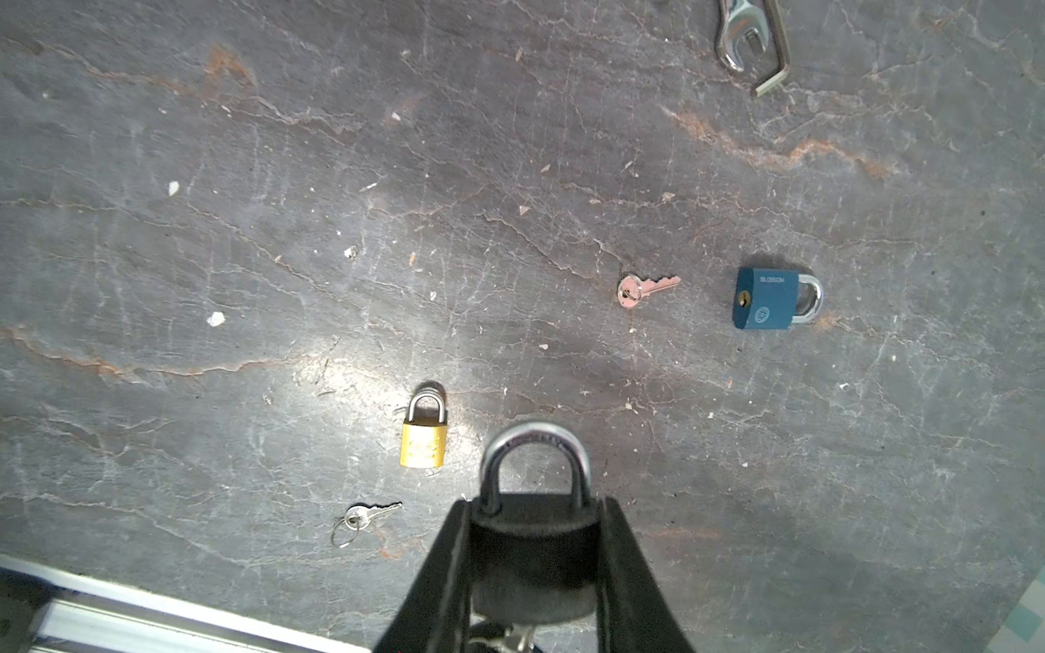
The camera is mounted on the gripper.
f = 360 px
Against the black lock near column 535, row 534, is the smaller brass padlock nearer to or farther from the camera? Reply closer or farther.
farther
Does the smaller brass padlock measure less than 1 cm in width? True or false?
false
